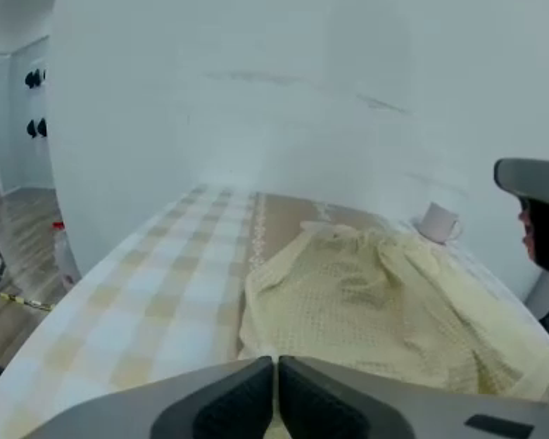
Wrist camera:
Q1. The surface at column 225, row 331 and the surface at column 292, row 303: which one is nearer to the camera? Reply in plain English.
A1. It's the surface at column 225, row 331.

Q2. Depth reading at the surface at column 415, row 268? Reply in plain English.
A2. 0.348m from the camera.

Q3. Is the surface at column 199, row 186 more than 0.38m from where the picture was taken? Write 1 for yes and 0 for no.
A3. 1

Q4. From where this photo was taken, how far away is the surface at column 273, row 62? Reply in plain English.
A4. 0.461m or so.

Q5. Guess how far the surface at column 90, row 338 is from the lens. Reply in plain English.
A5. The depth is 0.131m.

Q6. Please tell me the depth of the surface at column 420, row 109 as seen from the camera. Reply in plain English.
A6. Maybe 0.485m.

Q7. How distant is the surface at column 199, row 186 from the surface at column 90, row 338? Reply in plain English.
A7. Somewhere around 0.459m.

